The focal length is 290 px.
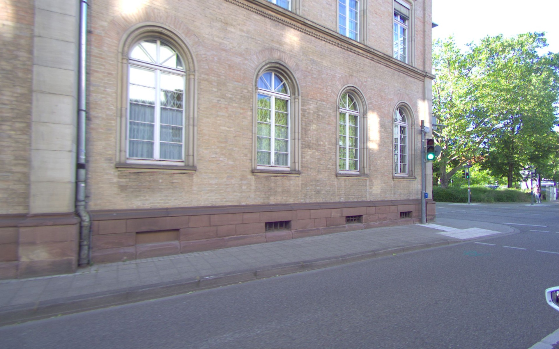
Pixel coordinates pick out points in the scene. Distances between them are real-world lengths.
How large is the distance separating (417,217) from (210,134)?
29.1 feet

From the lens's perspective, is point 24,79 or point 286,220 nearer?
point 24,79

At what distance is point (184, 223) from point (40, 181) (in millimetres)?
2518

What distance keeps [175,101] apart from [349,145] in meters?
5.74

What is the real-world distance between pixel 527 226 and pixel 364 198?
21.2ft

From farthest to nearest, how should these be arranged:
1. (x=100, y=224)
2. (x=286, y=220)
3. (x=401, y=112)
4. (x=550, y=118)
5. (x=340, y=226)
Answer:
(x=550, y=118), (x=401, y=112), (x=340, y=226), (x=286, y=220), (x=100, y=224)

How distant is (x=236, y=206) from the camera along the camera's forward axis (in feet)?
22.7

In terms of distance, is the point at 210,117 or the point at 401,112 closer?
the point at 210,117

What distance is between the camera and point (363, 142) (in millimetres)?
9818

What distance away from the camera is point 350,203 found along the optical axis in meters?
9.22

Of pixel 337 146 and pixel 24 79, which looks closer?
pixel 24 79

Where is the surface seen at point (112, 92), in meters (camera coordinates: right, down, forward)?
(-3.25, -1.54, 5.50)

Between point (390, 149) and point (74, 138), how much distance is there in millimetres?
9575

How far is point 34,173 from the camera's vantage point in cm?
457

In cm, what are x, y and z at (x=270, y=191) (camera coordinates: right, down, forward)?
(-30, 39, 754)

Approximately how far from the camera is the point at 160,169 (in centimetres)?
594

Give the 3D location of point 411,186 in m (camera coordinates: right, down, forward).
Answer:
(5.24, 0.38, 11.54)

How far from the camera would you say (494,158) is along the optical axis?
3456 cm

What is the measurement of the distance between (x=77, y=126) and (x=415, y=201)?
11.2 m

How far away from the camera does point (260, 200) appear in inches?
290

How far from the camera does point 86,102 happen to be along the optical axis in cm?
520

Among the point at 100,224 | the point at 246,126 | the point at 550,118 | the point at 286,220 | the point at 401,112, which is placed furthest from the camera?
the point at 550,118

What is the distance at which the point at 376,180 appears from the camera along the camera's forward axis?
10.2 m
